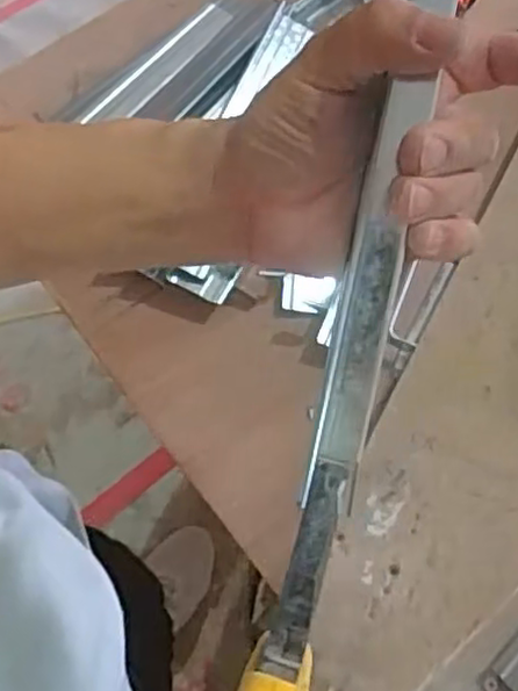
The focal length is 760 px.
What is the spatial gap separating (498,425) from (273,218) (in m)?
0.288

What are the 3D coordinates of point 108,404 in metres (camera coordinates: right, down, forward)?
(-0.257, 0.094, 1.388)

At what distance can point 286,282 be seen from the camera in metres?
0.576

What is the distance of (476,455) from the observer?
0.505 meters

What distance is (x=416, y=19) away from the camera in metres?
0.232

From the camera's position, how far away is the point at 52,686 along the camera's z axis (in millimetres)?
310

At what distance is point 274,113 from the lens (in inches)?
10.47

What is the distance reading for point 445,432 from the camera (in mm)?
512

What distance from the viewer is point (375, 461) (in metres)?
0.513

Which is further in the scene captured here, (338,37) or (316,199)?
(316,199)

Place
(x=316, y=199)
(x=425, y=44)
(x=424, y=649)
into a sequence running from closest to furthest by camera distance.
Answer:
1. (x=425, y=44)
2. (x=316, y=199)
3. (x=424, y=649)

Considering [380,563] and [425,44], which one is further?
[380,563]

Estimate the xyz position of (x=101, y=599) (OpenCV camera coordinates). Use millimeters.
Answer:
(-72, 117, 390)

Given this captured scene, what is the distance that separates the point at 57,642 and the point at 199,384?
10.68 inches

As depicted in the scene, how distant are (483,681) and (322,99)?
37.8 centimetres

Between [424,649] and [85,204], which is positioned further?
[424,649]

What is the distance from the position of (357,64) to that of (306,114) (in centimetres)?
2.6

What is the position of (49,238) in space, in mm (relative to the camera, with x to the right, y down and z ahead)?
(-83, -44, 312)

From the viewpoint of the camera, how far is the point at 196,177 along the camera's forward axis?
0.954 feet

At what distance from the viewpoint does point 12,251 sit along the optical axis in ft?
1.033

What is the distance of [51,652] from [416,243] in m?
0.209

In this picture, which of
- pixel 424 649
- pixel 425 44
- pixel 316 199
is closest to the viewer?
pixel 425 44

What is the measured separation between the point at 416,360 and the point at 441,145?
306 millimetres
